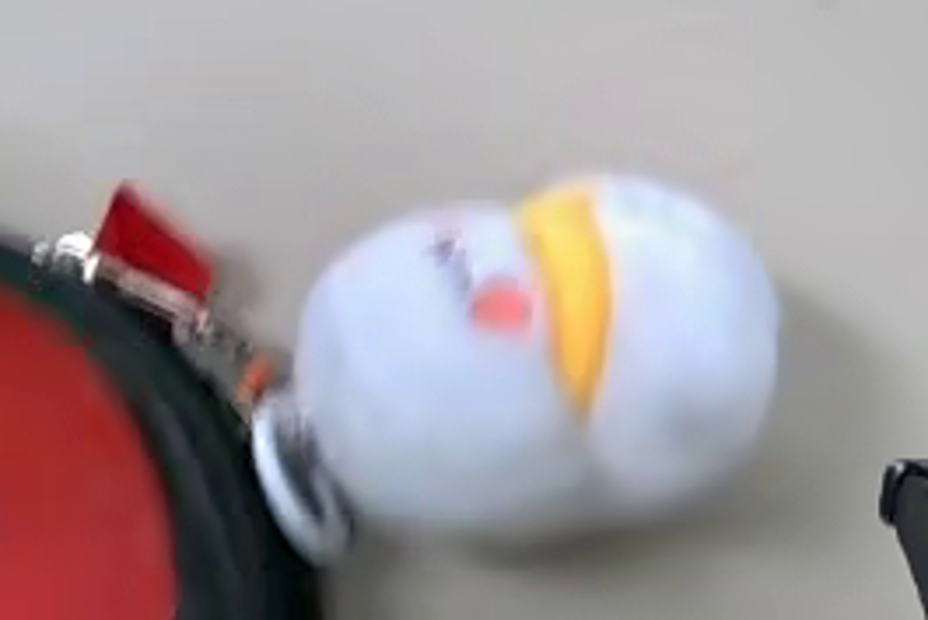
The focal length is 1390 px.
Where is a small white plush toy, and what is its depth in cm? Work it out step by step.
Pixel: (530, 369)
Opposite edges: (258, 419), (780, 315)
Span in the image = sqrt((780 - 258)^2 + (419 - 315)^2) = 532 px
True span: about 7.5 cm
Depth = focal length * true span / span in the image = 1390 * 7.5 / 532 = 19.6 cm
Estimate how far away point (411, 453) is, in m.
0.187
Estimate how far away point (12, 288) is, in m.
0.221
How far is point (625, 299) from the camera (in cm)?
18.4
